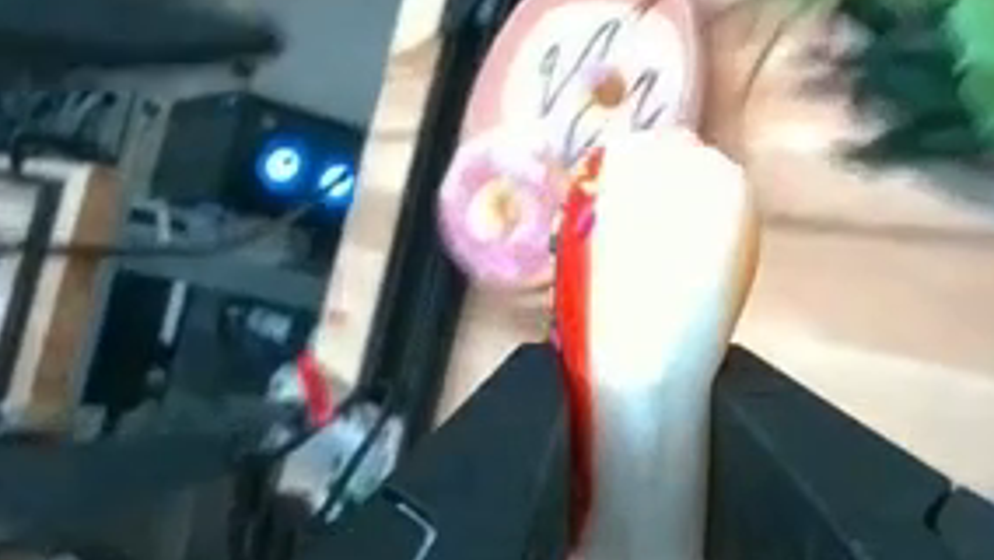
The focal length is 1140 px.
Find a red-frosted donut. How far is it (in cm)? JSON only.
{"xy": [498, 183], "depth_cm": 59.0}
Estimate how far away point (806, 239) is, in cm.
48.0
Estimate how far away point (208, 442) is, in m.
0.174
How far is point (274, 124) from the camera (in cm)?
216.7
